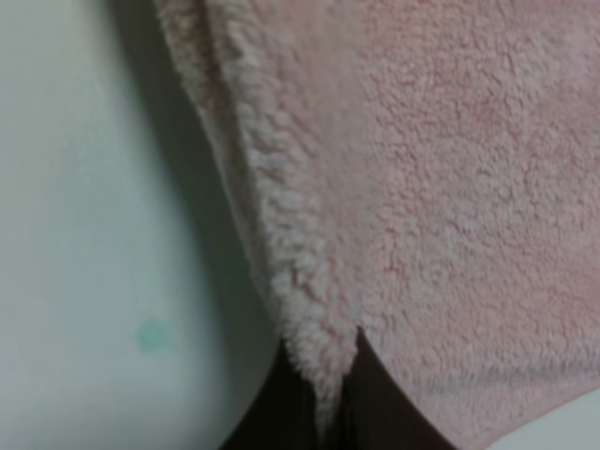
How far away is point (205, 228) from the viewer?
14.9 centimetres

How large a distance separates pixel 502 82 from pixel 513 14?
0.019 m

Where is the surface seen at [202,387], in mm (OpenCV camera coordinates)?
(-27, 44, 158)

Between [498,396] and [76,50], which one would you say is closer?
[76,50]

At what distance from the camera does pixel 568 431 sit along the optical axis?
200 mm

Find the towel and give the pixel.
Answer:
[451, 188]

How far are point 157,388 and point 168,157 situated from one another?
0.205 ft

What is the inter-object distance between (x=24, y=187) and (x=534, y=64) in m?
0.138

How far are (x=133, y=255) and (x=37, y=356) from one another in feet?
0.112

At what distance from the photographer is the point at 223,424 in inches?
6.35

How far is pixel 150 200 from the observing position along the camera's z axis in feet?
0.471

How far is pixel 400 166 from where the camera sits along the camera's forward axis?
0.157 meters

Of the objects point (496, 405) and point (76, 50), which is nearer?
point (76, 50)

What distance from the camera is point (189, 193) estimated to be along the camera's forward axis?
0.146 m

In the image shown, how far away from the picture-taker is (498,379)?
0.577ft

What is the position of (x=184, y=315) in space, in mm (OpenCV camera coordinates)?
(-31, 23, 153)

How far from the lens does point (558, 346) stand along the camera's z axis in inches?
7.08
